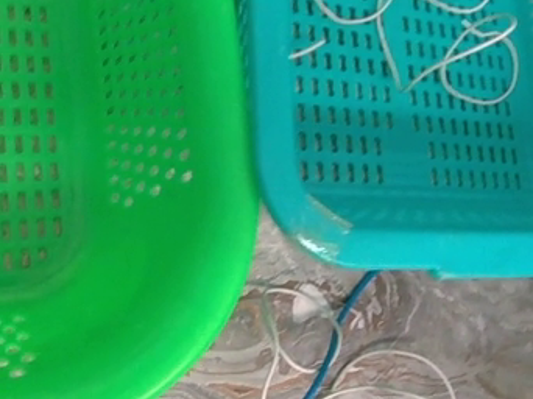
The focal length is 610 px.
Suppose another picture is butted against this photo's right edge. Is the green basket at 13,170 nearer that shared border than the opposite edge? no
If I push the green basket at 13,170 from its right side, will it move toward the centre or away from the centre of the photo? away from the centre
